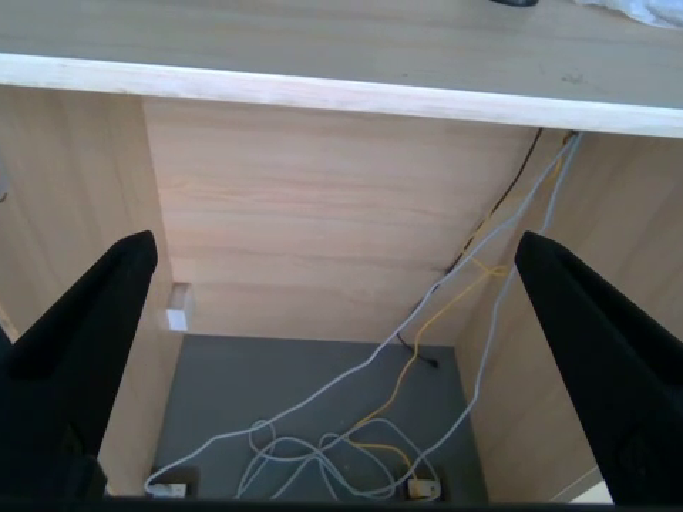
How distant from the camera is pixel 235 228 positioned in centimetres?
98.7

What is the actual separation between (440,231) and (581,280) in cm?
93.0

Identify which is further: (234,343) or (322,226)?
(234,343)

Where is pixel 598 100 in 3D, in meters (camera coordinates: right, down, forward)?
(0.138, -0.084, 0.268)

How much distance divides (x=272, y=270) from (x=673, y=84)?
2.832ft

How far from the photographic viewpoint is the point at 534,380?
0.940 m

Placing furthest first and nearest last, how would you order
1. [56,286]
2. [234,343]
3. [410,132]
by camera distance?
[234,343], [410,132], [56,286]

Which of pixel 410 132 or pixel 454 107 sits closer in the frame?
pixel 454 107

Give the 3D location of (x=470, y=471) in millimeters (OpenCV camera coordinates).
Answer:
(296, 498, 1108)

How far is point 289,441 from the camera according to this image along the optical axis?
109.2 centimetres

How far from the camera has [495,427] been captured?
107.1cm

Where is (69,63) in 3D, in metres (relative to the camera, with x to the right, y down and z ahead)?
(-0.138, -0.098, 0.232)

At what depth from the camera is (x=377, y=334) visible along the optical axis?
1.280 m

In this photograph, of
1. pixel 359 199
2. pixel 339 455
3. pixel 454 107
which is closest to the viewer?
pixel 454 107

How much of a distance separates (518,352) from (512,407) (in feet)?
0.386

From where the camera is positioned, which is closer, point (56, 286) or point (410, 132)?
point (56, 286)

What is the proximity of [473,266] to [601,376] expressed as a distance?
3.360 ft

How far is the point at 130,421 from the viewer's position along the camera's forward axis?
827 mm

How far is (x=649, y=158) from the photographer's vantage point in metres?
0.707

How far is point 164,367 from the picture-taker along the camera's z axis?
1.057m

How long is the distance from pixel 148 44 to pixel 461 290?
39.19 inches

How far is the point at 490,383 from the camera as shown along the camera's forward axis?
1102mm
